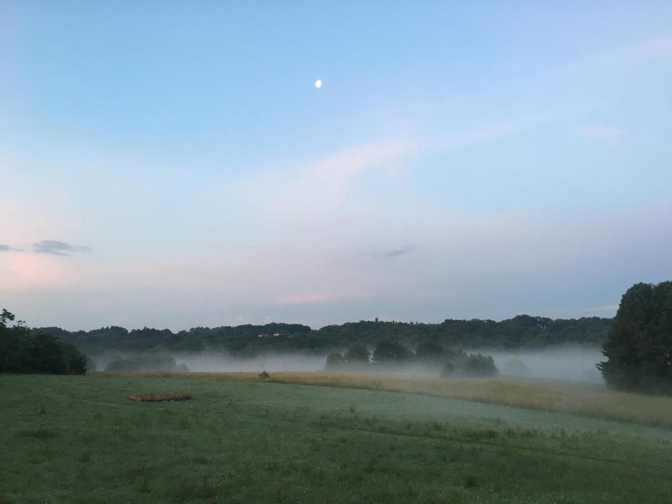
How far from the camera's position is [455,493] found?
13133mm

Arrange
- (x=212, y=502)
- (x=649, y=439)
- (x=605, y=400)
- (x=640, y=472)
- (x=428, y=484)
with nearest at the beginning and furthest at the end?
(x=212, y=502) → (x=428, y=484) → (x=640, y=472) → (x=649, y=439) → (x=605, y=400)

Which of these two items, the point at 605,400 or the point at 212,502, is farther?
the point at 605,400

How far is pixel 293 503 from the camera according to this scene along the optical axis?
11.8 metres

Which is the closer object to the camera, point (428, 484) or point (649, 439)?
point (428, 484)

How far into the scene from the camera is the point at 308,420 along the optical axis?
81.9 ft

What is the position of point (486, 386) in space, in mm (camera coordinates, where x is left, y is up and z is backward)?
(-14600, -13078, -48250)

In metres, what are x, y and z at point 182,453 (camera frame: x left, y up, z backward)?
(4.98, -6.55, -16.16)

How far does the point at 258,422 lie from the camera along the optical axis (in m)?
23.3

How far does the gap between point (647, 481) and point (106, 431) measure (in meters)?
18.9

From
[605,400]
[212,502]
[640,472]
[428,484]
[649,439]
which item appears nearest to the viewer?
[212,502]

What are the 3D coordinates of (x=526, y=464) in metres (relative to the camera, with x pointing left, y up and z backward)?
(-6.52, -7.29, -17.05)

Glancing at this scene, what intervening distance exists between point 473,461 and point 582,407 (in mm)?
23527

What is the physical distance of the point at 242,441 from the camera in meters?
18.7

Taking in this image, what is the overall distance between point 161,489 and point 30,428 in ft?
30.8

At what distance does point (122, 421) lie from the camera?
69.4 feet

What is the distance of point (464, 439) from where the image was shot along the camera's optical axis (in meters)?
21.7

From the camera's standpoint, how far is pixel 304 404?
102 ft

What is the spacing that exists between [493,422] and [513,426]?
1.12m

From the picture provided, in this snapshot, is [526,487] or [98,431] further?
[98,431]

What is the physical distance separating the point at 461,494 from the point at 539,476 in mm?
4106

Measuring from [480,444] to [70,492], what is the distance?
604 inches

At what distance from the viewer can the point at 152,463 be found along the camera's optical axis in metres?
14.8
